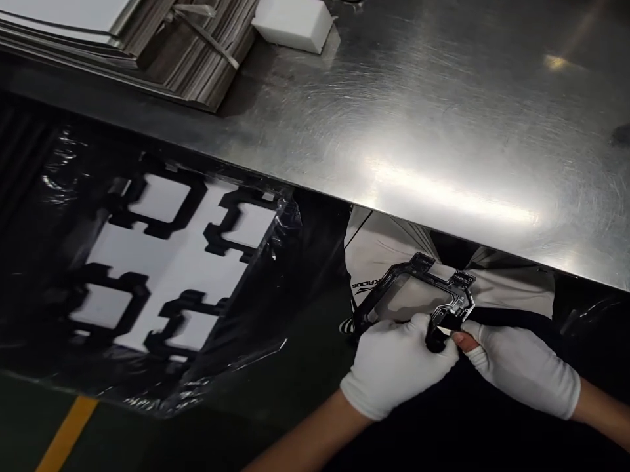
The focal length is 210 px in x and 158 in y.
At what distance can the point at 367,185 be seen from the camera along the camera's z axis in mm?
240

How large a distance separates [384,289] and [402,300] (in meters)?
0.070

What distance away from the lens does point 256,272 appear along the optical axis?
17.74 inches

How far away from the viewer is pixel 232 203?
56.0cm

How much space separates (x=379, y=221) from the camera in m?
0.376

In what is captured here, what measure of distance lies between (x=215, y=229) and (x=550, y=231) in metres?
0.575

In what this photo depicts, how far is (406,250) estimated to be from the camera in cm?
36.4

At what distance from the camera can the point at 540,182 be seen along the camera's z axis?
151mm

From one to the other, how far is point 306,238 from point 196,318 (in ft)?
1.216

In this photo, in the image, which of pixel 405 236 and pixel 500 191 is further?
pixel 405 236

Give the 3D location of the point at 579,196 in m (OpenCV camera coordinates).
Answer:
(0.260, -0.058, 0.130)

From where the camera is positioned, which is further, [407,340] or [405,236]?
[405,236]

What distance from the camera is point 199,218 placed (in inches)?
23.63

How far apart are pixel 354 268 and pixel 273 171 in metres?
0.235

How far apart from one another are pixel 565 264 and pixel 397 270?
22.3 cm

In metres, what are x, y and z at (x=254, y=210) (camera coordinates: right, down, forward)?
(-0.105, -0.067, 0.551)

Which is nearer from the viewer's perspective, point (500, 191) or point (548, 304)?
point (500, 191)

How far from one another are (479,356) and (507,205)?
9.11 inches

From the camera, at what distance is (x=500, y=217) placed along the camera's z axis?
0.172 m

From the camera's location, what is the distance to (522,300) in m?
0.264

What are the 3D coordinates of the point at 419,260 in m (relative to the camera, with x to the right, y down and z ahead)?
(0.135, 0.049, 0.292)
